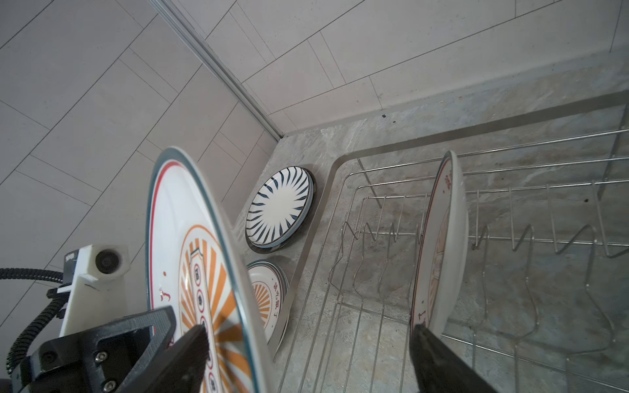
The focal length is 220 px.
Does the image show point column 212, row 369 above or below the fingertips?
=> below
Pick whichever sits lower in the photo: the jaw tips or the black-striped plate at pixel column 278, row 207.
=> the jaw tips
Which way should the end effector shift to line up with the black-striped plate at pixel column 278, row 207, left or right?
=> left
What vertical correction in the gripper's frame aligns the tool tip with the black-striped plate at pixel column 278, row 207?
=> 14.9 cm down
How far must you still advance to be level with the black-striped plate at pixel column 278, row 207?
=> 41.5 cm
